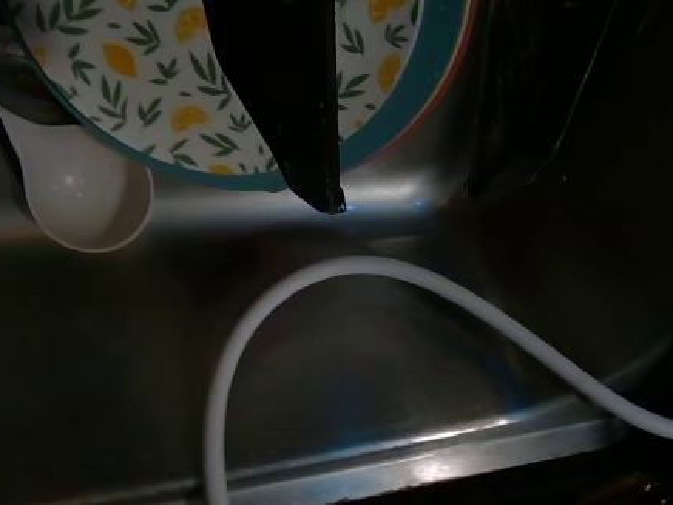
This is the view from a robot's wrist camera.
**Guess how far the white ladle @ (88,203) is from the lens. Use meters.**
The white ladle @ (88,203) sits about 0.37 m away.

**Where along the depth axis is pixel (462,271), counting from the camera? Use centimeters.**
Estimated at 41 cm.

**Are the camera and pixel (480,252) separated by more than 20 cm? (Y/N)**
Y.

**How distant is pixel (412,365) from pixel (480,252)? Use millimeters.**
About 94 mm.

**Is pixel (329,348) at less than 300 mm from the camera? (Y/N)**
N.

